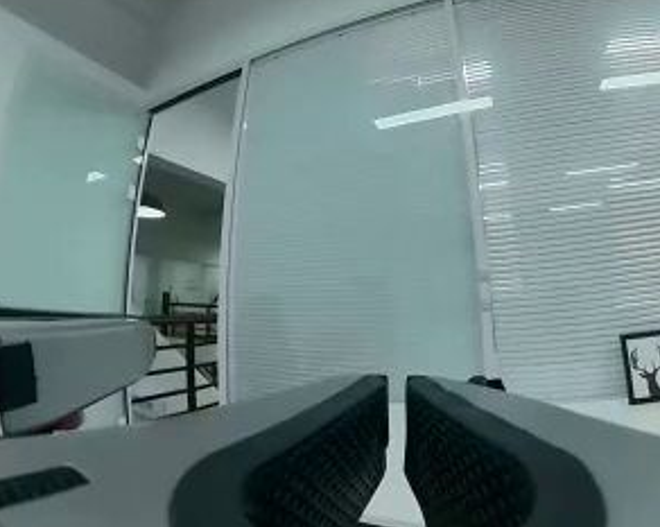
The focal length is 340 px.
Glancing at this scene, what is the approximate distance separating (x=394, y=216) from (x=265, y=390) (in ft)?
3.052

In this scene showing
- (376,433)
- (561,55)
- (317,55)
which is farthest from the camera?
(317,55)

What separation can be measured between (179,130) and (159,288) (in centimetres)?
107.2

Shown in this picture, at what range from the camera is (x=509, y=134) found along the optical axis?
1.050 m

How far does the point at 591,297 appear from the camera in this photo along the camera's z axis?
88.4 cm

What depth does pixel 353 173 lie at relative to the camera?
53.76 inches

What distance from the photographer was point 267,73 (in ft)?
5.635

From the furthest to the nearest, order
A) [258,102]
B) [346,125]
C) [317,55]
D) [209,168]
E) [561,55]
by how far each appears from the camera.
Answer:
1. [209,168]
2. [258,102]
3. [317,55]
4. [346,125]
5. [561,55]

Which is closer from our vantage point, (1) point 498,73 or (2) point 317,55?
(1) point 498,73

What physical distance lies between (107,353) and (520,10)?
165.5 centimetres

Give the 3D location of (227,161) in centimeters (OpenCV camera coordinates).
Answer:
(-59.6, -56.4, 189.0)

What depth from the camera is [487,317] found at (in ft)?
3.365

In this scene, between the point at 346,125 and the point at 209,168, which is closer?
the point at 346,125

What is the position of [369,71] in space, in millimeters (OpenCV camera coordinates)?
(157, -861, 1380)

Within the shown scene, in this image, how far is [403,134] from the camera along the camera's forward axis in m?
1.267

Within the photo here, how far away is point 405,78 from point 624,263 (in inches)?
43.67

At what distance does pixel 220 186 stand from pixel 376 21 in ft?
4.089

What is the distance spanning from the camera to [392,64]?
1326mm

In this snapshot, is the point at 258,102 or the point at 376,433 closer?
the point at 376,433

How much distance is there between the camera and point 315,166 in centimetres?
147.2

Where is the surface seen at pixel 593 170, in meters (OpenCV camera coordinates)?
(0.867, -0.292, 0.896)

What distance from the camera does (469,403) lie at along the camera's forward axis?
3.36 inches

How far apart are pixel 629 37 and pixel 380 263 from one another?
1331 mm
